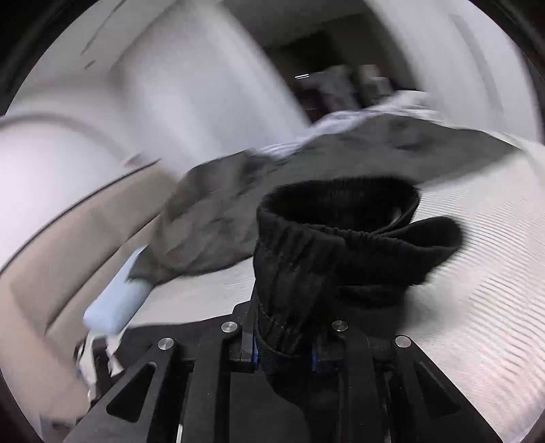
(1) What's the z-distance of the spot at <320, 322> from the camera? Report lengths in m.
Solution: Somewhere near 0.07 meters.
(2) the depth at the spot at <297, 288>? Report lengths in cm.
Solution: Somewhere near 7 centimeters.
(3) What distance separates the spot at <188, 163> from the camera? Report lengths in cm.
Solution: 183 centimeters or so.
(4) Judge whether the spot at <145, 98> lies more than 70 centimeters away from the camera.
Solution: yes
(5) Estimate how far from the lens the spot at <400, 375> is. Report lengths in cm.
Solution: The spot at <400, 375> sits about 5 centimeters away.
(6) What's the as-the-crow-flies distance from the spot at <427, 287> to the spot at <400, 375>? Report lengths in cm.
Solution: 25 centimeters or so.
